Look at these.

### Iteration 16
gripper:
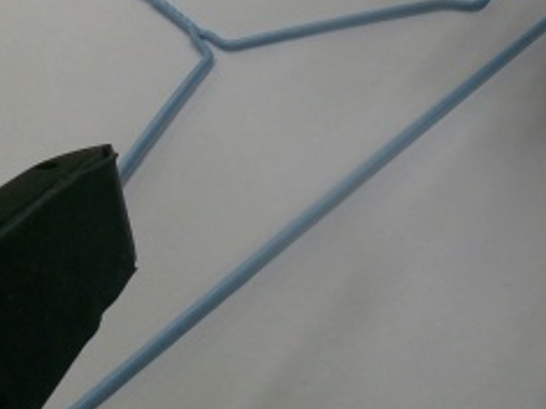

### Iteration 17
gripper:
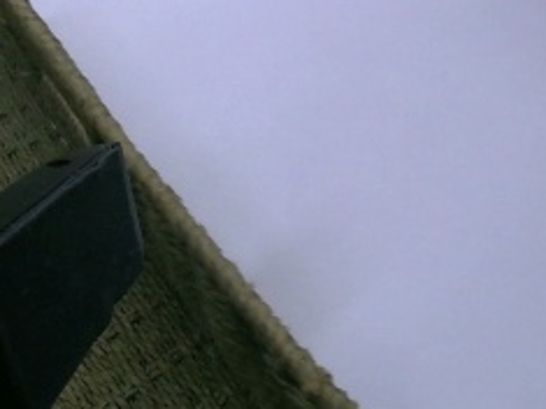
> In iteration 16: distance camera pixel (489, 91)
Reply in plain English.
Seen from the camera, pixel (489, 91) lies at a depth of 9.6 in.
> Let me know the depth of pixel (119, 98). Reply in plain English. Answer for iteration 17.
In camera coordinates, pixel (119, 98) has a depth of 12.6 in.
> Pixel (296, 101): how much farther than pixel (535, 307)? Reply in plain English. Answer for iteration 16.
From the camera, pixel (296, 101) is more distant than pixel (535, 307) by 2.3 in.
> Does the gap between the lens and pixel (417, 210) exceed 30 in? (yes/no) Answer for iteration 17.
No
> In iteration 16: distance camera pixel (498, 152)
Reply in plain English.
Seen from the camera, pixel (498, 152) lies at a depth of 8.8 in.
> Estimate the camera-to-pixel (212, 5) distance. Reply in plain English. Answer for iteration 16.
The estimated depth of pixel (212, 5) from the camera is 11.1 in.
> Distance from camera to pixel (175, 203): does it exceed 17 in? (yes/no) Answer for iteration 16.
No
